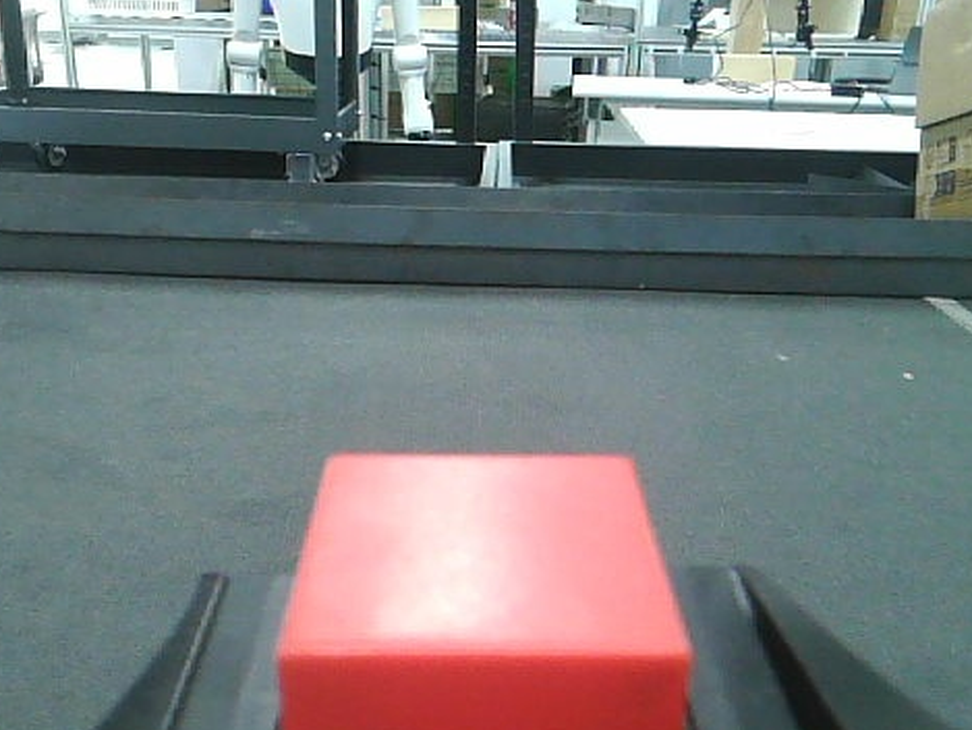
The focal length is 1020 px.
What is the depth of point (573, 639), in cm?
8.0
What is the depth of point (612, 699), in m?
0.081
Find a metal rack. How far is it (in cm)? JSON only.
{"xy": [54, 115], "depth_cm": 161.0}
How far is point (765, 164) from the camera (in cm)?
180.4
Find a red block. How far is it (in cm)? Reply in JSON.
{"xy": [488, 652], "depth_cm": 7.9}
